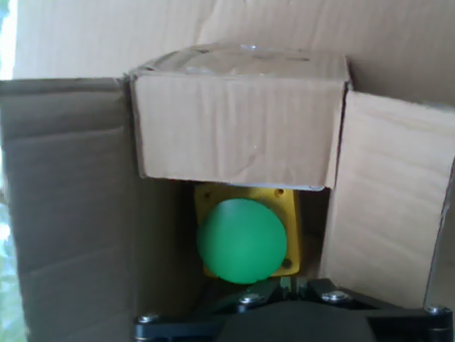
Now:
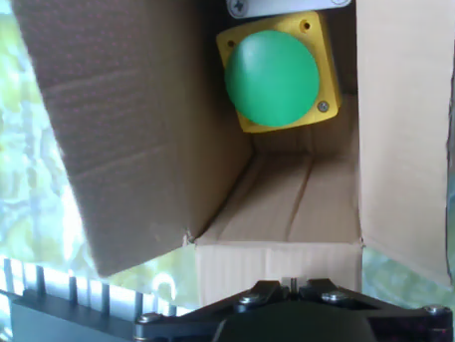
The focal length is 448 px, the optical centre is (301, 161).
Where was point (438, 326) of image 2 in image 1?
on the gripper
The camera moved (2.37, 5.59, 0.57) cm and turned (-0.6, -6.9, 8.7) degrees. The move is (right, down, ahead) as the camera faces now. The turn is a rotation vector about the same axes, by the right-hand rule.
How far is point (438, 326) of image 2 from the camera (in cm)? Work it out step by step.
In image 1: it moves with the camera, so can't triangulate
Estimated depth ~ 12.5 cm
